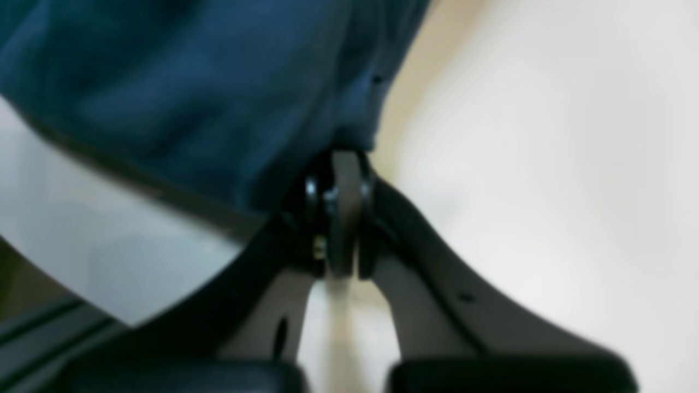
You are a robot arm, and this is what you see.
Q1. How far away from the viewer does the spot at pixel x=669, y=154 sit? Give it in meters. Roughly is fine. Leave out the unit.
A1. 0.11

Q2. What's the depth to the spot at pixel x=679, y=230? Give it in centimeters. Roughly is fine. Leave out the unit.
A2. 11

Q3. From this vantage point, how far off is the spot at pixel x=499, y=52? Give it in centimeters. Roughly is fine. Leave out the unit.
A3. 11

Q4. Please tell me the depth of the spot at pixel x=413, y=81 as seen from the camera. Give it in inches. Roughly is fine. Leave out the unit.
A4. 4

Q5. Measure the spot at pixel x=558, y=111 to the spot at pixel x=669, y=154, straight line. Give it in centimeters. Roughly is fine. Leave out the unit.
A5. 4

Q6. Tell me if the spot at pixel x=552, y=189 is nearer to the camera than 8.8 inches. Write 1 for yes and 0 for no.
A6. 1

